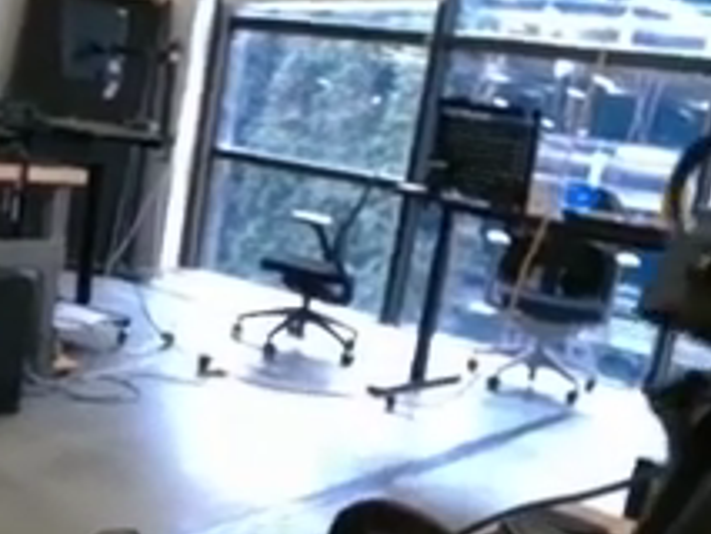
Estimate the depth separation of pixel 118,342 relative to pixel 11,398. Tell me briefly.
About 1.14 m.
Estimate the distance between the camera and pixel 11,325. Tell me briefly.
Somewhere near 3.42 m.
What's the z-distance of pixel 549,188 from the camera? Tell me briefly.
About 4.35 m from the camera.
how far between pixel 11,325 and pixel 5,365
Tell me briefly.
approx 0.14 m
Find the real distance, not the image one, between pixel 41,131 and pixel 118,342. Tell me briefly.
Straight line: 1.19 m.
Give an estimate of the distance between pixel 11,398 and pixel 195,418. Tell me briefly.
Roughly 0.70 m in a straight line.
